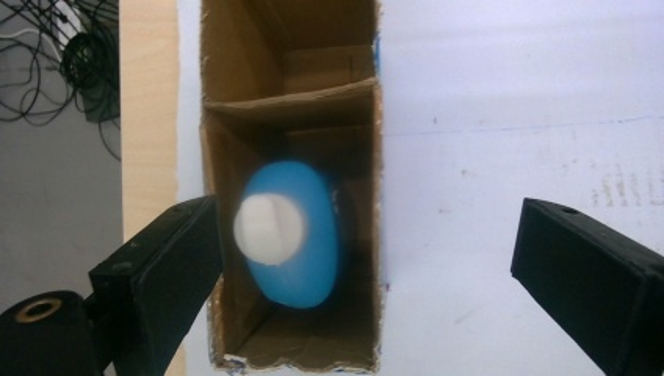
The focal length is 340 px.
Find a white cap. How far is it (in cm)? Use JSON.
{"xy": [268, 227], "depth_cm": 14.3}
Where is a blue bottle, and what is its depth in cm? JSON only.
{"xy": [301, 259], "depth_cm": 16.3}
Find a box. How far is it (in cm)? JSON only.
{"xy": [235, 149], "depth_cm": 21.2}
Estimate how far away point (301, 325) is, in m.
0.24
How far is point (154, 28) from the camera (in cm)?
39.3
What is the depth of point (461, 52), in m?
0.32
